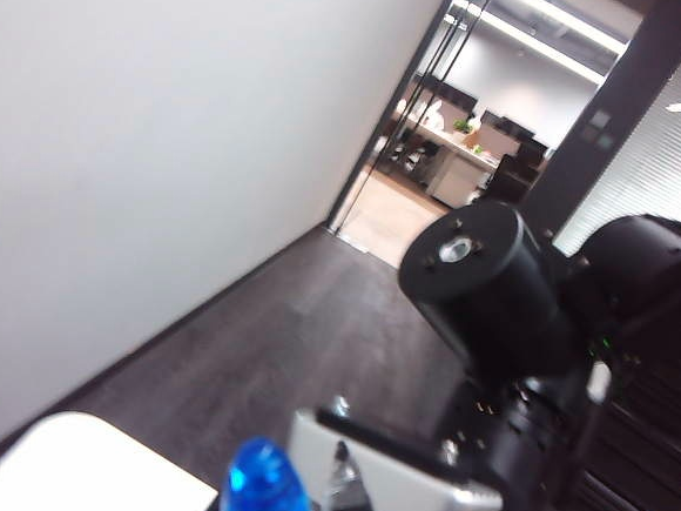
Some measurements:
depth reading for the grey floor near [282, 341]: 184.9 centimetres
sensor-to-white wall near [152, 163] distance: 99.0 centimetres
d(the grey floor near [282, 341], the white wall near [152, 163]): 98.8 centimetres
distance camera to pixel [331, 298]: 228.1 centimetres
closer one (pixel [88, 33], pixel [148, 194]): pixel [88, 33]
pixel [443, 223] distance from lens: 25.6 centimetres
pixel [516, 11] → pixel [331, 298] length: 192.6 centimetres
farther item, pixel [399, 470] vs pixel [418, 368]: pixel [418, 368]
